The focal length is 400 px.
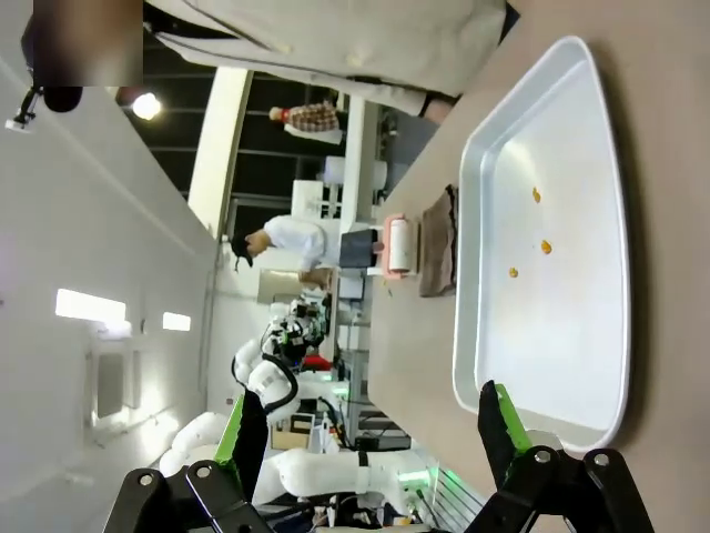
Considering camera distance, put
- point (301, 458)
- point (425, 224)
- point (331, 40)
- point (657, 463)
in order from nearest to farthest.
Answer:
point (657, 463)
point (331, 40)
point (425, 224)
point (301, 458)

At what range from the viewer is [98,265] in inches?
102.96

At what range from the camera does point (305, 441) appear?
10.633 ft

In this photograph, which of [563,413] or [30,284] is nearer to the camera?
[563,413]

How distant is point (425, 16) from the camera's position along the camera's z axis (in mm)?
556

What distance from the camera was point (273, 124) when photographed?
596.7 cm

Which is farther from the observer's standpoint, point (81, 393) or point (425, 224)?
point (81, 393)

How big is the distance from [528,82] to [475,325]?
0.304 metres

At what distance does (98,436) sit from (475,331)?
122.04 inches

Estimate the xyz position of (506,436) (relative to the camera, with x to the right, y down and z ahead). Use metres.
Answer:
(0.043, 0.047, 0.105)

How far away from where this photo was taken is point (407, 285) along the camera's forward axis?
0.888m

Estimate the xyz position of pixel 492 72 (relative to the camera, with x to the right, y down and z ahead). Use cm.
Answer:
(19.6, -28.8, 50.8)

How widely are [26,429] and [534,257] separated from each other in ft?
8.354

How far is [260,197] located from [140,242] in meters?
2.788

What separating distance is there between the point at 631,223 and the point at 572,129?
0.409 feet

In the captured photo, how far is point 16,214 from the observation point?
1.628m

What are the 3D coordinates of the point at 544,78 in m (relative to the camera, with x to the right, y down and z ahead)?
(0.195, -0.203, 0.353)

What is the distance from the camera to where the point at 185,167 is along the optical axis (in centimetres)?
534.9

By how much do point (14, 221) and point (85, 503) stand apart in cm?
198.7

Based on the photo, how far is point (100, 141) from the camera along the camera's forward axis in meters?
2.456

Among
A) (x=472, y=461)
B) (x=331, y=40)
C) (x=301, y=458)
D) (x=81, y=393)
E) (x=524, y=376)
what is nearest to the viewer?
(x=524, y=376)

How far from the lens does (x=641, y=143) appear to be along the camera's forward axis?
0.239m

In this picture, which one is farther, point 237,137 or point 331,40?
point 237,137
